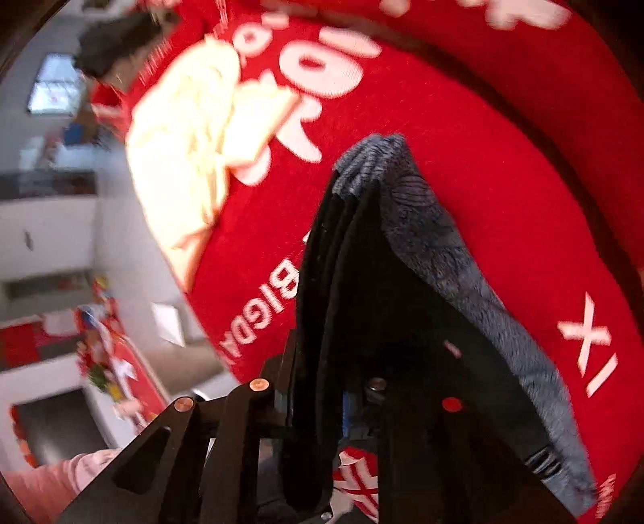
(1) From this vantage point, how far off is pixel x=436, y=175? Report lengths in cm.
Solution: 17.2
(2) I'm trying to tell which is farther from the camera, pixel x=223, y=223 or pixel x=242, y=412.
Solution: pixel x=223, y=223
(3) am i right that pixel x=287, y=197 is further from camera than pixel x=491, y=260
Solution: yep
